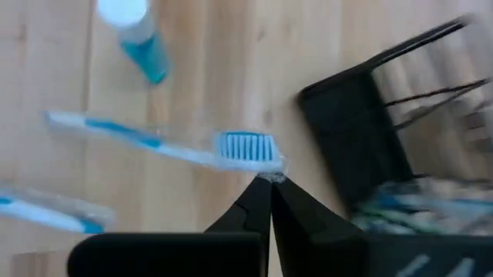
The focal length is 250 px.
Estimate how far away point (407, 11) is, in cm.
26.1
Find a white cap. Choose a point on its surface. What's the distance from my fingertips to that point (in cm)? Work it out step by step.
Where the fingertips would meet: pixel (270, 181), depth ~ 10.9 cm
White cap: pixel (125, 14), depth ~ 11.7 cm
Forward = object depth - fingertip depth = 11.7 - 10.9 = 0.8 cm
Right of the fingertips ~ -6.8 cm
Down from the fingertips ~ -7.8 cm
Total distance = sqrt(forward**2 + right**2 + down**2) = sqrt(0.8**2 + (-6.8)**2 + (-7.8)**2) = 10.4 cm
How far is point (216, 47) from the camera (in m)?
0.216
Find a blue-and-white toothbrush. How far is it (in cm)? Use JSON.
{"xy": [243, 151], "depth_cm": 11.2}
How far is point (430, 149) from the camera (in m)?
0.256
